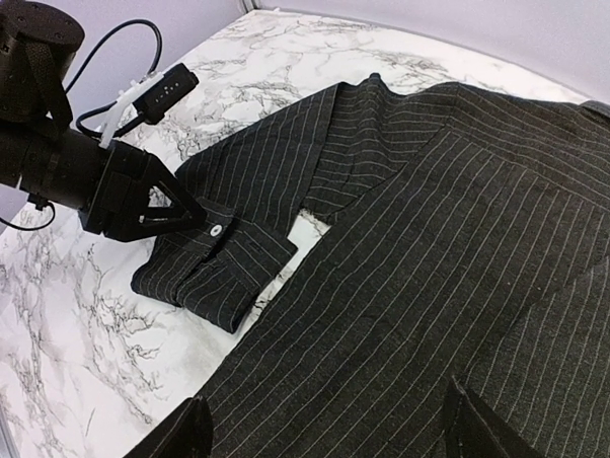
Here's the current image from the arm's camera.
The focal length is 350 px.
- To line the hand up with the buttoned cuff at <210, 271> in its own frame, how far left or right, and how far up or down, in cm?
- left: 8.3 centimetres and down: 5.0 centimetres
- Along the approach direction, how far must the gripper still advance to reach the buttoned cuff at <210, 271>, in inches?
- approx. 6.6 inches
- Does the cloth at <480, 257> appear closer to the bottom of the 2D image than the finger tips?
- no
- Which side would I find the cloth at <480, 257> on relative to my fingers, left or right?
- right
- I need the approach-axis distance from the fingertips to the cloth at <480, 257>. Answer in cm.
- approx. 13.7 centimetres
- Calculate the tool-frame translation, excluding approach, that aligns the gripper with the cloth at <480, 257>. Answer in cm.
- right: 11.6 centimetres and down: 2.3 centimetres
